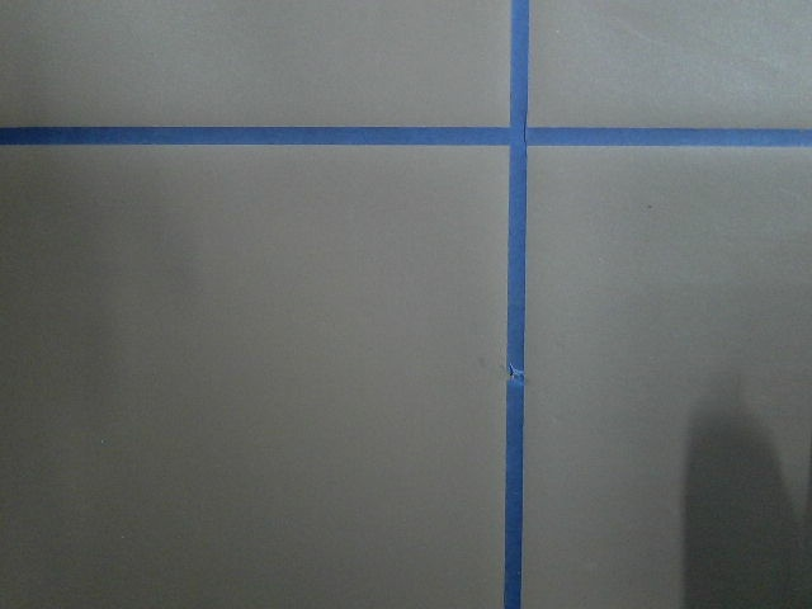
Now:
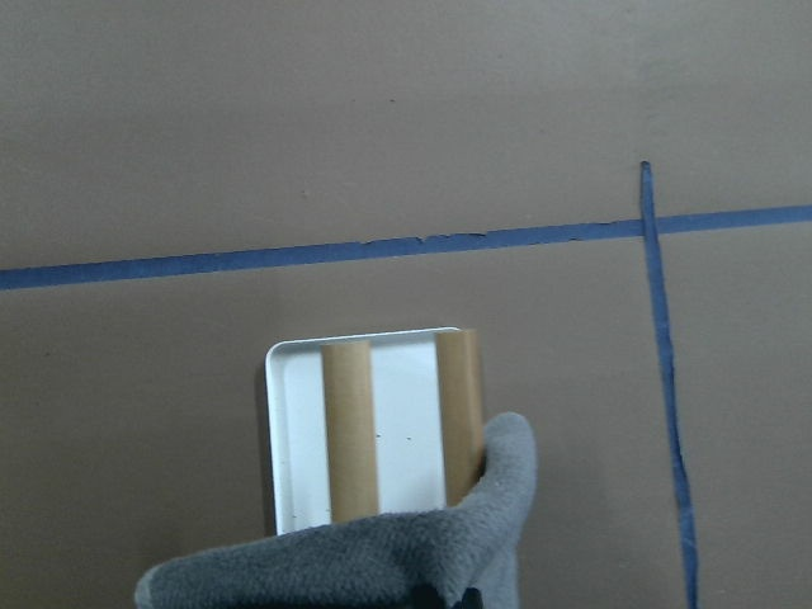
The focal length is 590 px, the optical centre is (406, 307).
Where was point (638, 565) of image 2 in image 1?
out of view
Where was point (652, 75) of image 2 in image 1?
out of view
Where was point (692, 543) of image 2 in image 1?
out of view
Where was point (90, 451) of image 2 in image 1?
[673, 296]
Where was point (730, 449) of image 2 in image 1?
out of view
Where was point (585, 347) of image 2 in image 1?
out of view
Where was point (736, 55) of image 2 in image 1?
out of view
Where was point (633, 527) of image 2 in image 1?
out of view
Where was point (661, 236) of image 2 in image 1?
out of view
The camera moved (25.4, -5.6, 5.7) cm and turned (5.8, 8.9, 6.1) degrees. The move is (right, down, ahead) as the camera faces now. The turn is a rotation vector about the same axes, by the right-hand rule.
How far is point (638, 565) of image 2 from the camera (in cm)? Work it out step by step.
Same point in image 1: out of view, so can't triangulate
Depth ≈ 32.9 cm
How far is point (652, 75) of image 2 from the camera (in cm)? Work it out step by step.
Same point in image 1: out of view, so can't triangulate
Depth ≈ 35.0 cm
